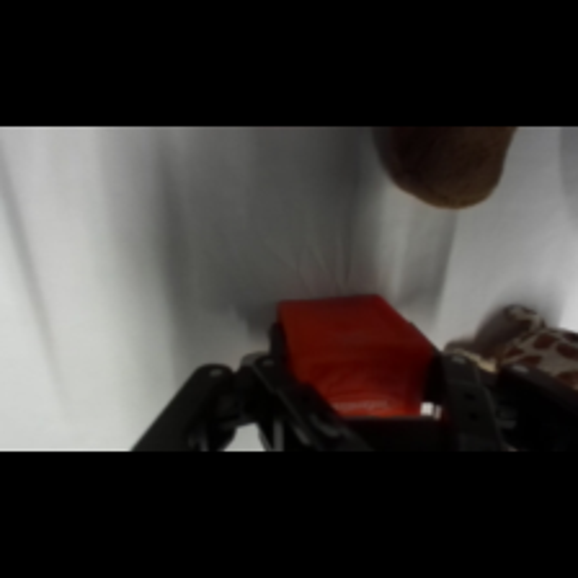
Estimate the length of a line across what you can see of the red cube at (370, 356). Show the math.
Real span: about 5.4 cm
Endpoints: (287, 356), (432, 356)
Apparent span = 432 - 287 = 145 px
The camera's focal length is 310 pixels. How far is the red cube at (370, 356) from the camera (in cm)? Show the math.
Distance = focal length * real span / apparent span = 310 * 5.4 / 145 = 11.5 cm
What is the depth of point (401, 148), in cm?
11.4
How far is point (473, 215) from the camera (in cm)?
15.4
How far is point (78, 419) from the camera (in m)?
0.170
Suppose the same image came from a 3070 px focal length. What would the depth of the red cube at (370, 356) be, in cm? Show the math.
Distance = focal length * real span / apparent span = 3070 * 5.4 / 145 = 114.3 cm
